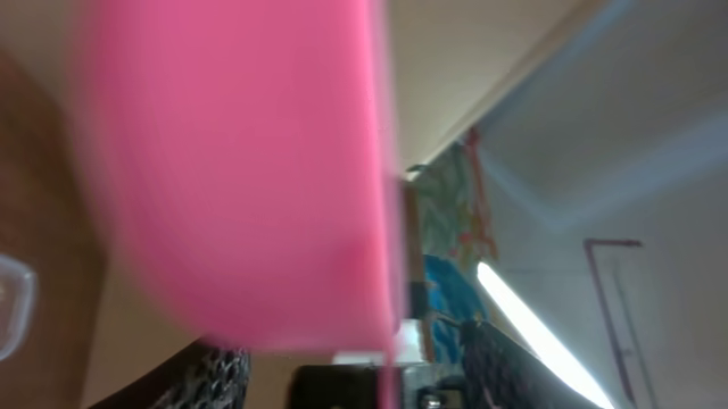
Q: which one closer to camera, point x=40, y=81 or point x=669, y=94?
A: Point x=40, y=81.
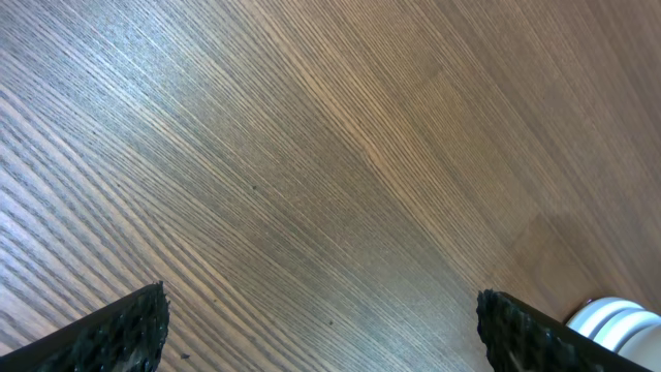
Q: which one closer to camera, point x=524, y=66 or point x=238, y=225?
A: Point x=238, y=225.
